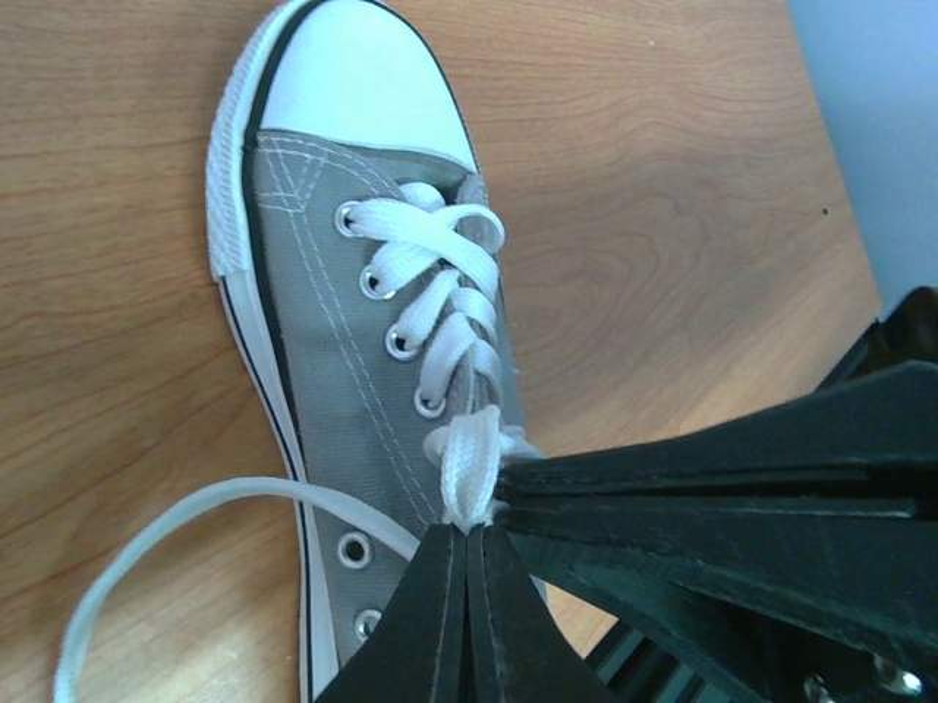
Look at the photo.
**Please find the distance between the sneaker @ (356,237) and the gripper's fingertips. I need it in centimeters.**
8.1cm

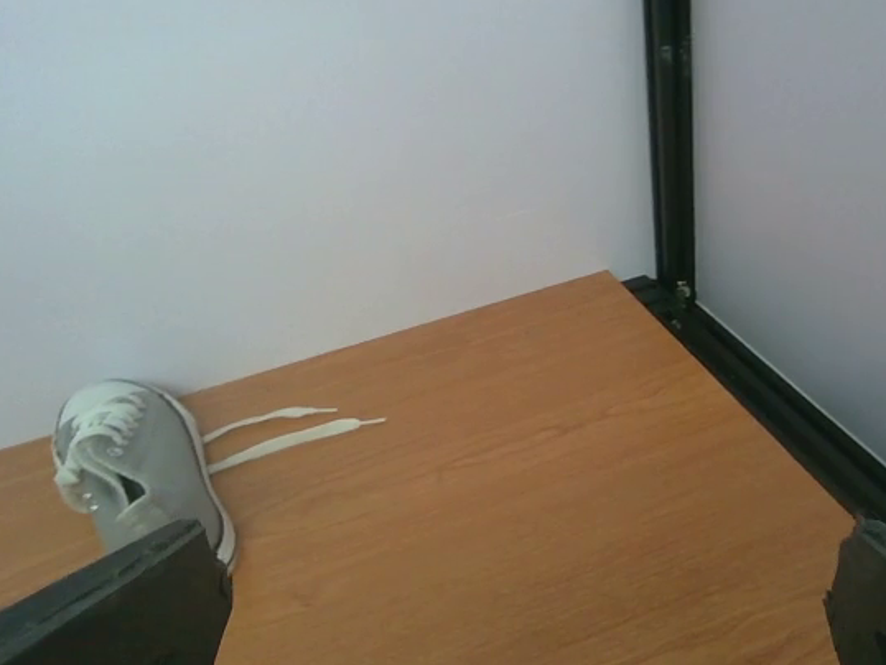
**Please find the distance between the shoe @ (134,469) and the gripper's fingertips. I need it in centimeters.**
37.3cm

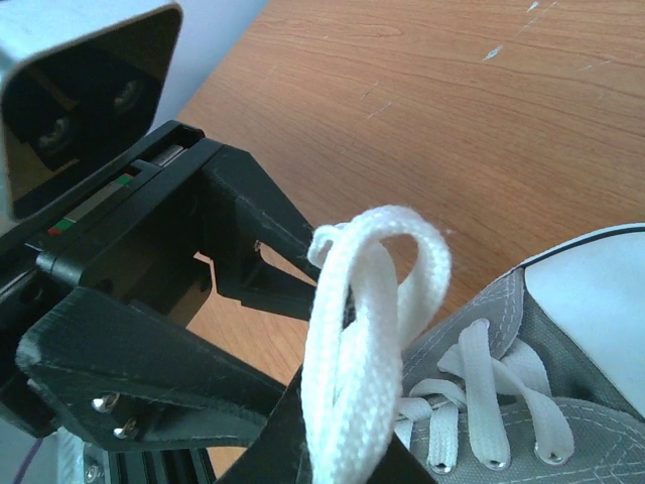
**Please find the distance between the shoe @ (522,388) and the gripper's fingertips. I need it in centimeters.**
6.5cm

